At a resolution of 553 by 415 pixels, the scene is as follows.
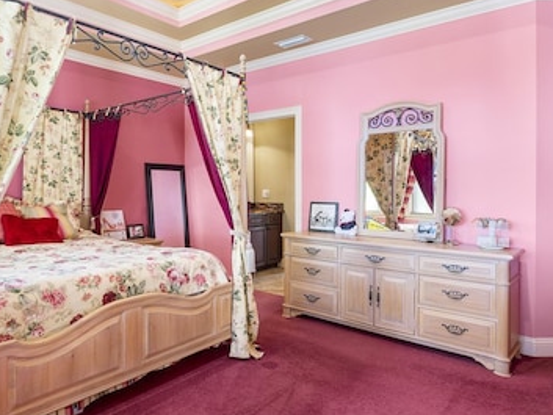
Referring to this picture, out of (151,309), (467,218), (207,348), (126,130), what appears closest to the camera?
(151,309)

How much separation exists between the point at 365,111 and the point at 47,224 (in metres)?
3.28

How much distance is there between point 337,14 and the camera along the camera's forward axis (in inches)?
150

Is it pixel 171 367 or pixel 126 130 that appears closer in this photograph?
pixel 171 367

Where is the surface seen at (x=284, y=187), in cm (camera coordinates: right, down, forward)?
(7, -35, 711)

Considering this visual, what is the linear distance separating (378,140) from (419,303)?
1.61 m

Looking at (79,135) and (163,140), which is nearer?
(79,135)

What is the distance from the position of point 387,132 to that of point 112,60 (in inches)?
128

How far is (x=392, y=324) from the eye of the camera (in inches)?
146

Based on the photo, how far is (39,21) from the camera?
179 cm

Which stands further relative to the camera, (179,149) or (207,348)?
(179,149)

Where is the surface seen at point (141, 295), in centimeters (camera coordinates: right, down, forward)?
(-89, 57, 258)

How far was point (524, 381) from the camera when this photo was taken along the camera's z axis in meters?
3.16

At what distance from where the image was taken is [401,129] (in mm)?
4169

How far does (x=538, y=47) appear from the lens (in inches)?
141

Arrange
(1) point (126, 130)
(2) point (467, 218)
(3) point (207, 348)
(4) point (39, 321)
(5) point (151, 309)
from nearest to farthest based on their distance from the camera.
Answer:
(4) point (39, 321), (5) point (151, 309), (3) point (207, 348), (2) point (467, 218), (1) point (126, 130)

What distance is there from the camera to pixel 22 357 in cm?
190

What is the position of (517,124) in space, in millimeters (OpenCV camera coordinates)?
(1892, -675, 3683)

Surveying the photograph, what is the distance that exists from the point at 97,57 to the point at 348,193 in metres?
3.26

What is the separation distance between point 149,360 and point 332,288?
196cm

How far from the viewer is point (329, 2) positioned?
3761 millimetres

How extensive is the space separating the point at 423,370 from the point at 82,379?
239 centimetres

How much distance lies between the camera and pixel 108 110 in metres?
4.36
